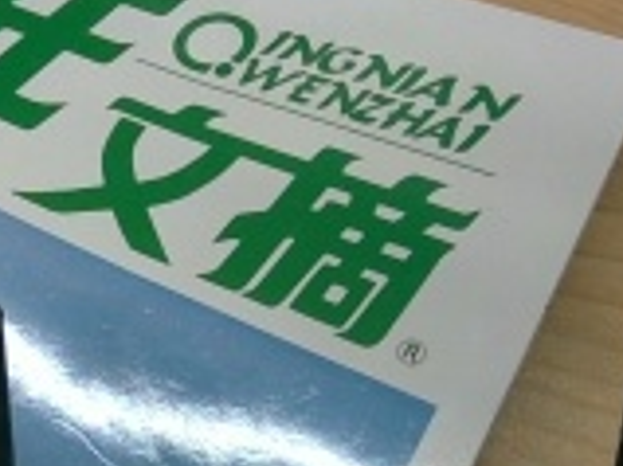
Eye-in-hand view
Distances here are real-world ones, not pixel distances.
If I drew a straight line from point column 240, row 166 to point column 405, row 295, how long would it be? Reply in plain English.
Just about 3.6 centimetres.
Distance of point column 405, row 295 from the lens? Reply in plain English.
I'd estimate 12.4 centimetres.
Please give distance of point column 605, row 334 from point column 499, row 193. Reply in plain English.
It's about 3.2 centimetres.
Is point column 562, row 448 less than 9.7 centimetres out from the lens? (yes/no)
no
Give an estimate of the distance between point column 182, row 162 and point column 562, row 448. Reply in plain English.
I get 7.6 centimetres.
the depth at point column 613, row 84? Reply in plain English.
It's 14.5 centimetres away.
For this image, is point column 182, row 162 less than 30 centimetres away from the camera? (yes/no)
yes
